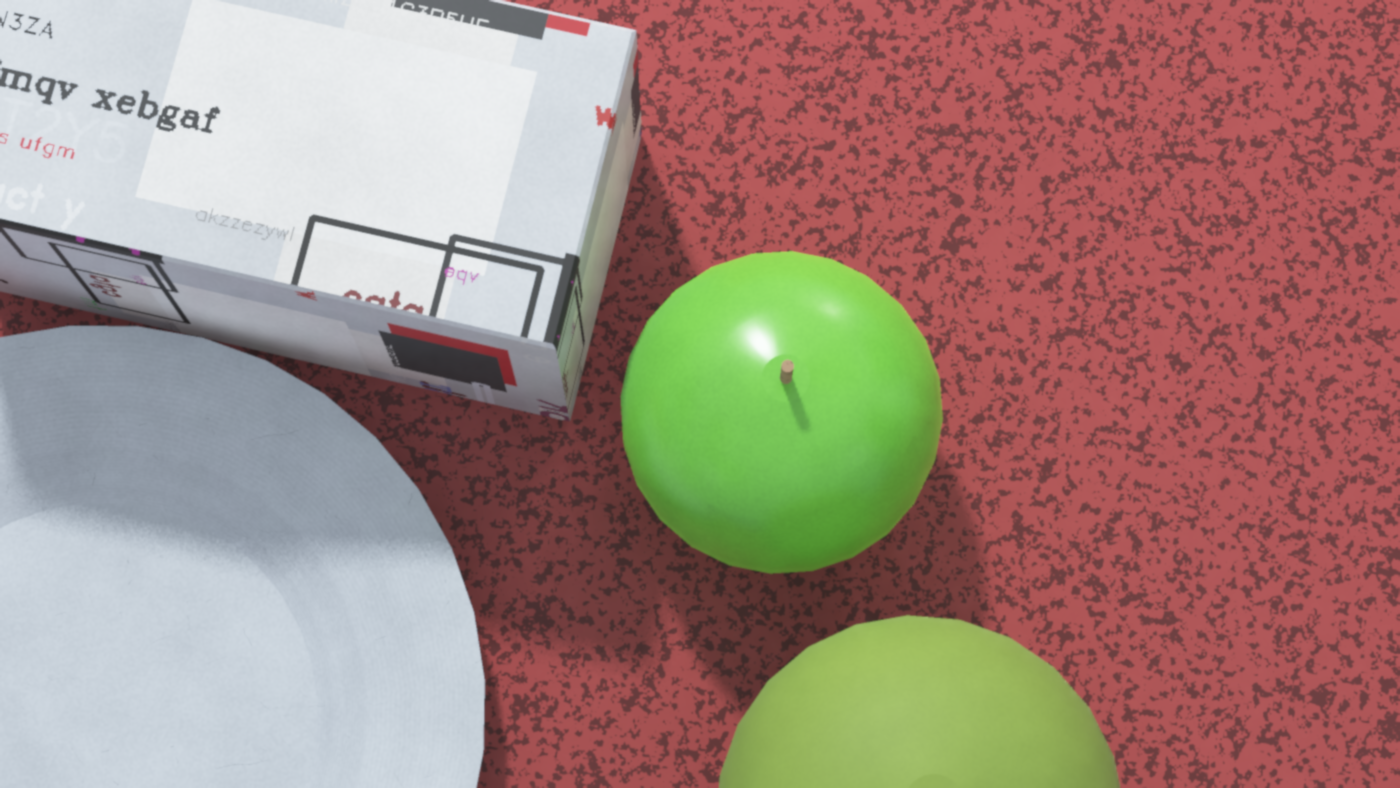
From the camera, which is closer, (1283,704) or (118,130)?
(118,130)

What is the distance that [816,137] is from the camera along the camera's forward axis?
0.632 metres

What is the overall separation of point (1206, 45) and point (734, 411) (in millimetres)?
159

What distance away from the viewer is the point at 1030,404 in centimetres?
61.8

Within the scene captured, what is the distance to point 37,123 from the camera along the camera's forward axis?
1.843 feet

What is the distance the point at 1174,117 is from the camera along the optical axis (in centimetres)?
63.4

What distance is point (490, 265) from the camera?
0.555 meters

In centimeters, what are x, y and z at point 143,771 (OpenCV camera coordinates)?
(-11.8, 8.0, 59.6)

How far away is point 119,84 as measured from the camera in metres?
0.564

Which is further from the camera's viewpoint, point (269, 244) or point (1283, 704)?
point (1283, 704)

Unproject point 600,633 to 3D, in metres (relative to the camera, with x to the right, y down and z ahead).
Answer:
(-0.022, 0.052, 0.607)

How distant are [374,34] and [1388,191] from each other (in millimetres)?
231

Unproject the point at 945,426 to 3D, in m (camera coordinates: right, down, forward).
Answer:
(0.054, 0.007, 0.617)

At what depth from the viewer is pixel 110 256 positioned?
56.4 cm

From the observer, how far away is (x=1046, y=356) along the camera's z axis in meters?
0.621

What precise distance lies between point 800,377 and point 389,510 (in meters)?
0.100

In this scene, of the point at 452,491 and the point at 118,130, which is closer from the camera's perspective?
the point at 118,130

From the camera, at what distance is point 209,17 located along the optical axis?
567 mm

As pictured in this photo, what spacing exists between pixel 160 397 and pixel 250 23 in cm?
8.9

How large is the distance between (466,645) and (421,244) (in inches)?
3.52

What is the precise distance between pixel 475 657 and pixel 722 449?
0.247ft
